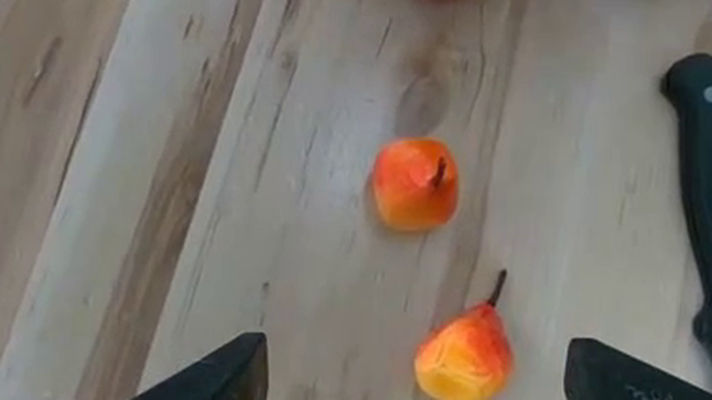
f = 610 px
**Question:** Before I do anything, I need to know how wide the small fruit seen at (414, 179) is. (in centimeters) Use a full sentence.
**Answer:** The width of the small fruit seen at (414, 179) is 2.7 cm.

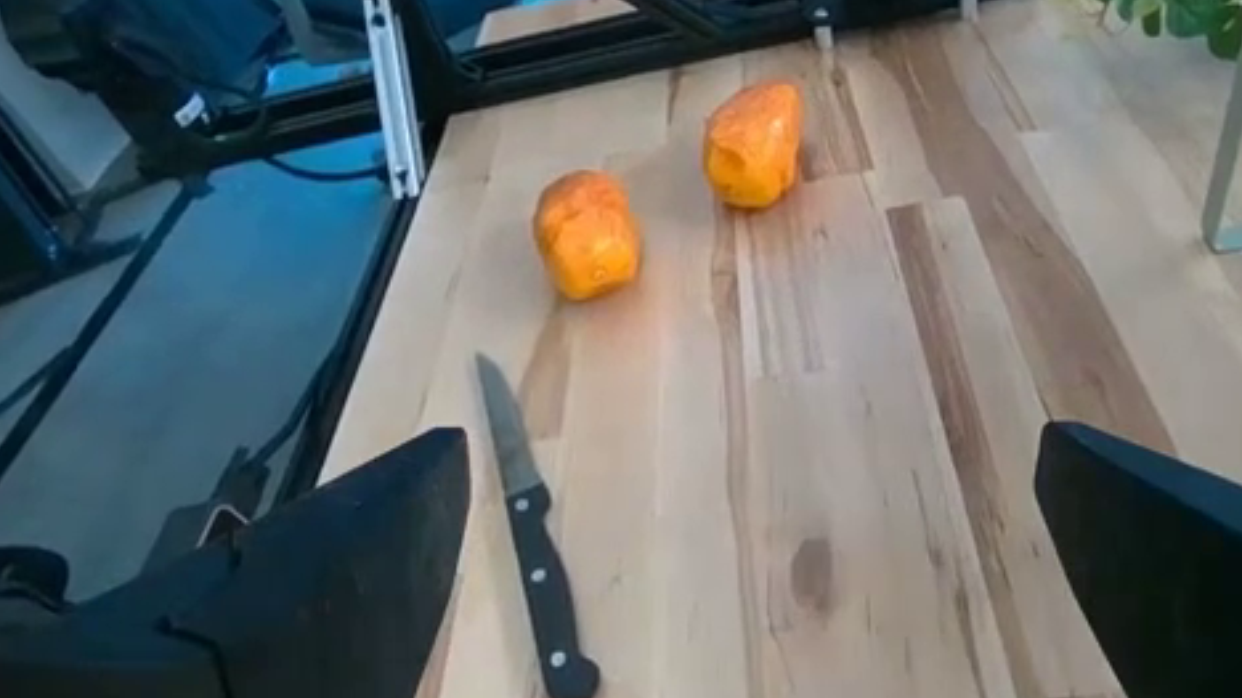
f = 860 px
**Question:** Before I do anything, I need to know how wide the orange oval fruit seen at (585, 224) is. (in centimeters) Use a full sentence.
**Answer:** The width of the orange oval fruit seen at (585, 224) is 5.3 cm.

